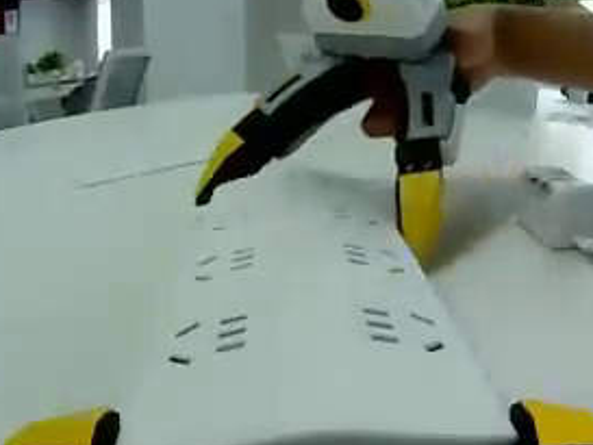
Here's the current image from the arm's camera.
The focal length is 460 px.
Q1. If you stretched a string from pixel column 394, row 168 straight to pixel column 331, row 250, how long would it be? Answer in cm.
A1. 23.4cm

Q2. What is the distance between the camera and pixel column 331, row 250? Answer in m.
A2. 0.159m

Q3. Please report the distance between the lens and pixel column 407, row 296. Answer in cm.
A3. 13.5cm

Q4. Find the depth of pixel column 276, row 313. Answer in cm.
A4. 12.1cm

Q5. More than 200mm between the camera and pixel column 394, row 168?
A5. yes

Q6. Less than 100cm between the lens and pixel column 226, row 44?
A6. no

